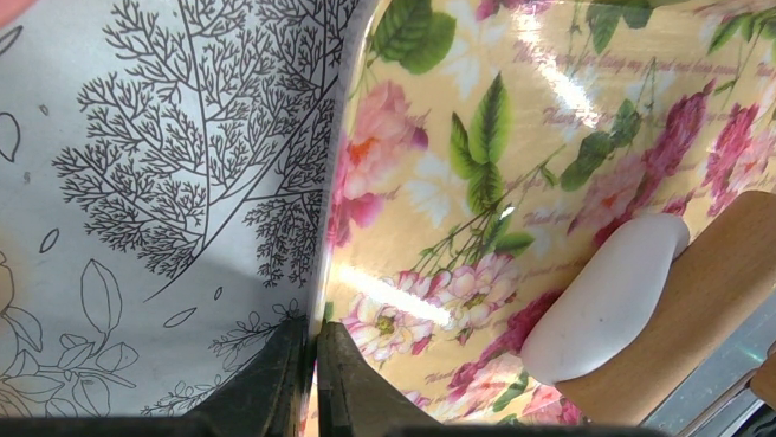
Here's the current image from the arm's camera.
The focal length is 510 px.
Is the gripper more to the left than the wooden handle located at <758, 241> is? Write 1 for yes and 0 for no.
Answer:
1
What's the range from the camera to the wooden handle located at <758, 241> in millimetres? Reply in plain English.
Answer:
I'd say 184 mm.
